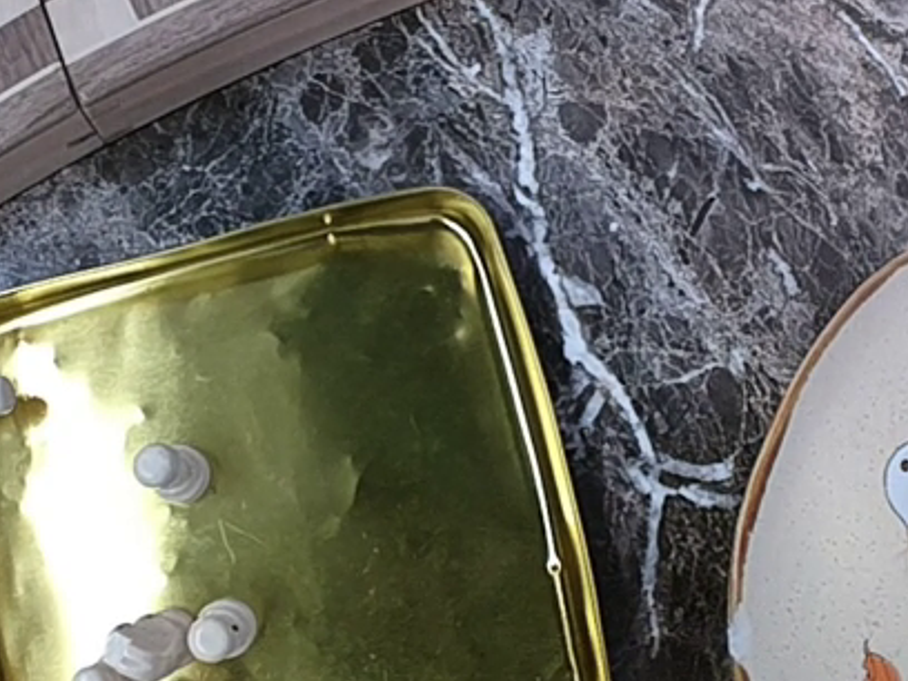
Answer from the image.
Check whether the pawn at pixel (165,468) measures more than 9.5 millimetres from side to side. Yes
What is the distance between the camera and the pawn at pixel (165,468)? 193 millimetres
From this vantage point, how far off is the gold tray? 213 millimetres
